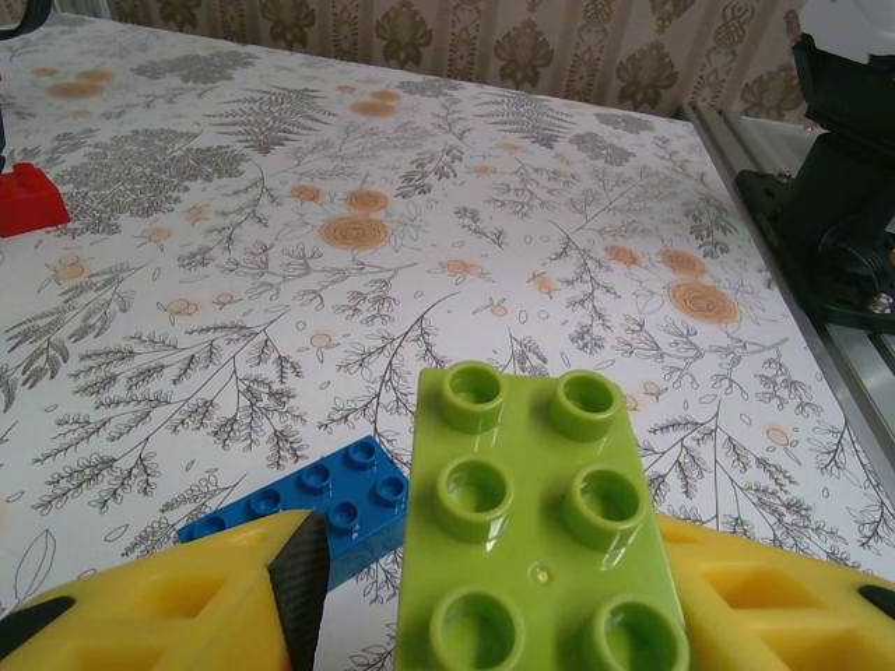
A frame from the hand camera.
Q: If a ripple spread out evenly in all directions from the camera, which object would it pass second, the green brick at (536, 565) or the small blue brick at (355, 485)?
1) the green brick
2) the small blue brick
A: 2)
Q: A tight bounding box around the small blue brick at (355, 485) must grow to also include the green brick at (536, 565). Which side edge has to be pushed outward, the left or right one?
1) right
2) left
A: 1)
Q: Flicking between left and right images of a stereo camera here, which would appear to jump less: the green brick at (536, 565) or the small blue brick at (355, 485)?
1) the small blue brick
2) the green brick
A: 1)
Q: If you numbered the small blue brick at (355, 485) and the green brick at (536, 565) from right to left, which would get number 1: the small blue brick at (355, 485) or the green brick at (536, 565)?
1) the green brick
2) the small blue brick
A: 1)
